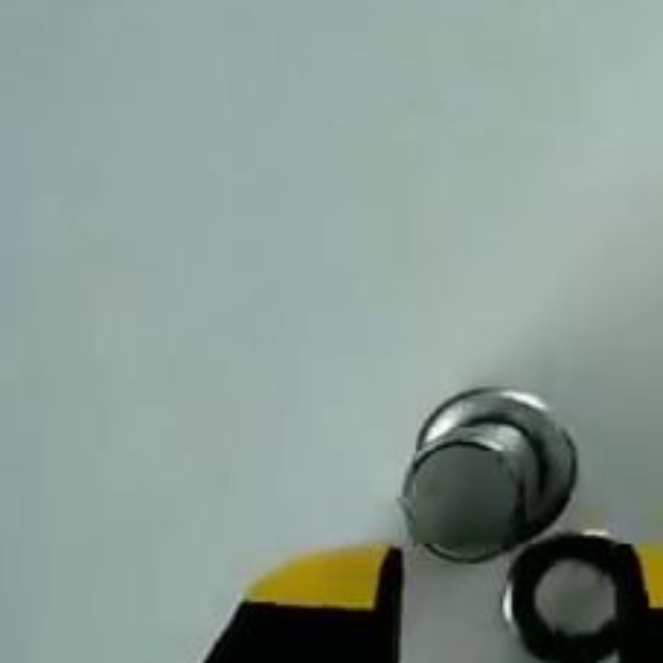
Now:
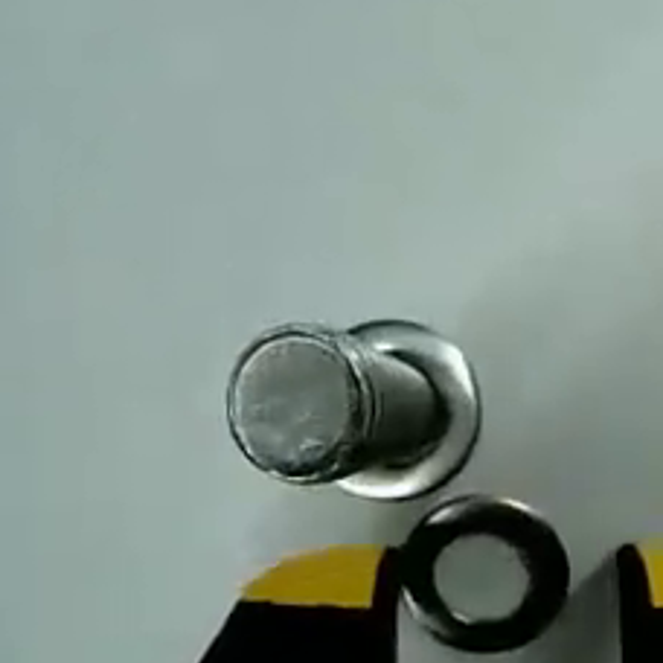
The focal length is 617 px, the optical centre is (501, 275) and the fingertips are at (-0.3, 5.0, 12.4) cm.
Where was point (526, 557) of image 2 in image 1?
[600, 576]
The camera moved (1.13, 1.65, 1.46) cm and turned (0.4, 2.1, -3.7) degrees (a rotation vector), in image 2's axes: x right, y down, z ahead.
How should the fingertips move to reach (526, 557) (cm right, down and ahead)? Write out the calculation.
Same point in image 1: (600, 576)
Lens distortion: too large to triangulate
Depth by eye ≈ 12.3 cm
Right of the camera ≈ 0.5 cm
Down from the camera ≈ 6.1 cm
Offset = (right, down, depth) − fingertips = (0.5, 6.1, 12.3) − (-0.3, 5.0, 12.4) = (0.8, 1.1, -0.1) cm
Would closing now pinch that exact spot? maybe
